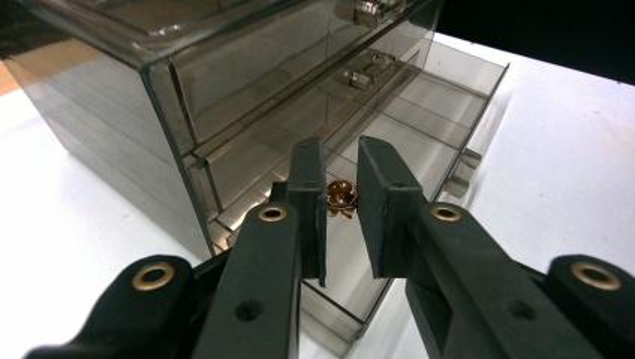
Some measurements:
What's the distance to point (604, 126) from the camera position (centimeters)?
23.8 cm
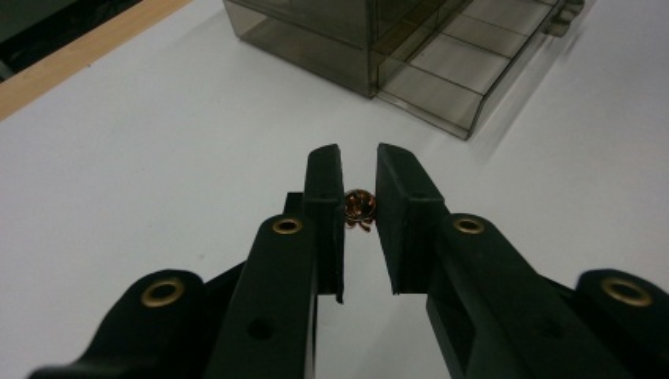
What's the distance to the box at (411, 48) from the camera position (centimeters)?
22.5 cm
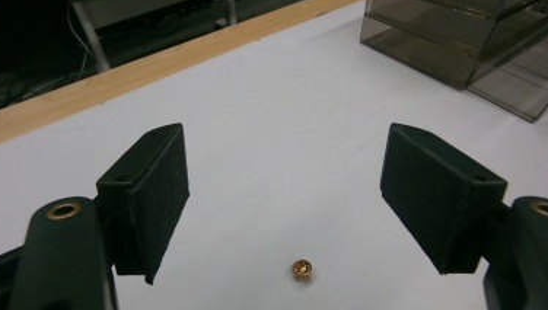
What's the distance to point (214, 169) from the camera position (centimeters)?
25.3 cm
